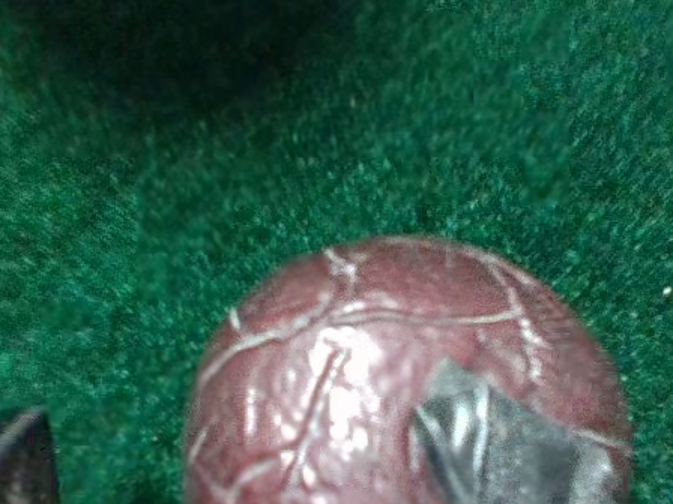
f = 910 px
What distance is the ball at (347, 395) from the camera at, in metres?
0.107 m

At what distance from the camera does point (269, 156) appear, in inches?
6.2 in

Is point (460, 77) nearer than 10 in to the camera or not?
yes

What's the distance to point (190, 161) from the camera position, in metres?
0.157 m

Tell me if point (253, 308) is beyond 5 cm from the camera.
yes

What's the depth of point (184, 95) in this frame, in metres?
0.158 m

